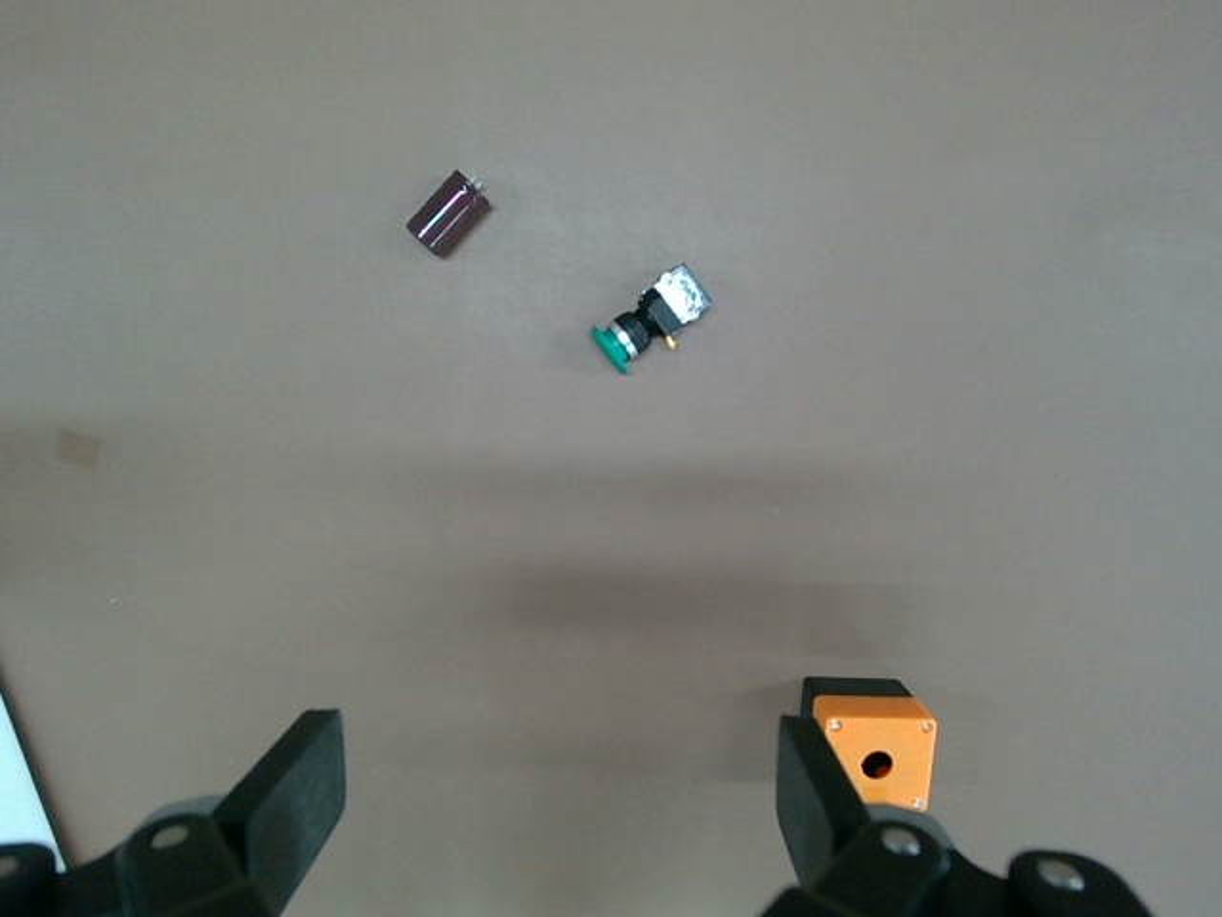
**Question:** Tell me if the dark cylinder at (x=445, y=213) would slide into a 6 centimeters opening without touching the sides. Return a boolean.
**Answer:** True

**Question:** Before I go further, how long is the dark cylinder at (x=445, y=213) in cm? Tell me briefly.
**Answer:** I'd say 5.5 centimeters.

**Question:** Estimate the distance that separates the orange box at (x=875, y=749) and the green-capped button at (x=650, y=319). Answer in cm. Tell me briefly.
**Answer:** Straight line: 33.4 centimeters.

